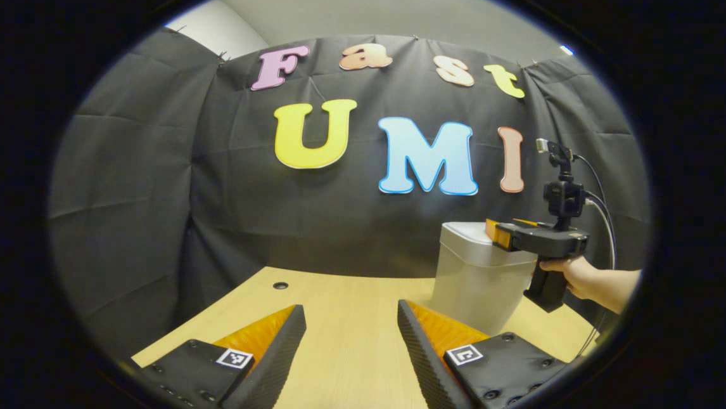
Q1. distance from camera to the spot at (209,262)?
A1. 77.1 centimeters.

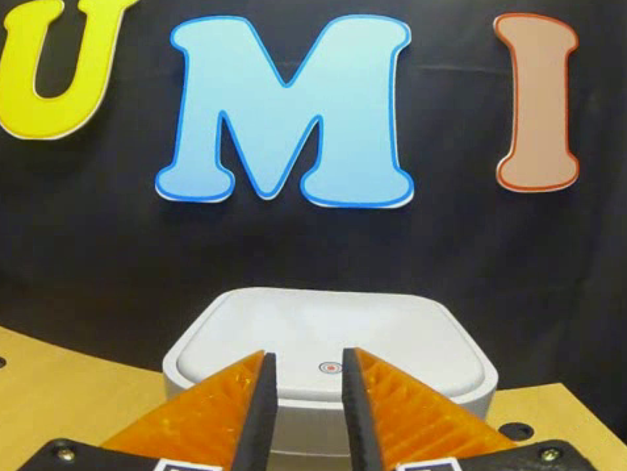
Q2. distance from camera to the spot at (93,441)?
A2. 41.2 centimeters.

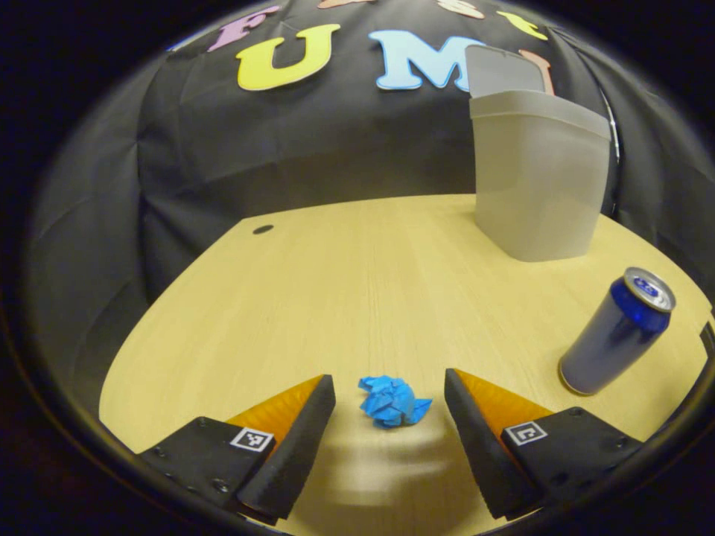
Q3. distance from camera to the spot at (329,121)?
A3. 55.1 centimeters.

